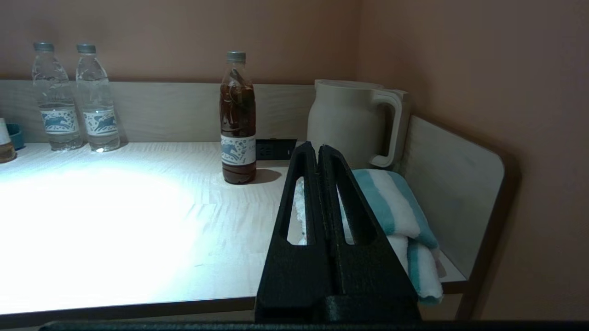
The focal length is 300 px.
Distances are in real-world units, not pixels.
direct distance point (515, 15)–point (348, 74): 0.478 meters.
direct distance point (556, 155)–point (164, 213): 0.487 meters.
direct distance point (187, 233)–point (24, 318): 0.178 meters.
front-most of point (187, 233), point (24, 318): Point (24, 318).
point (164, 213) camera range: 0.461 meters.
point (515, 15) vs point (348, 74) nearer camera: Point (515, 15).
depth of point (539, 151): 0.276 meters.
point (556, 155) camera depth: 0.260 meters.
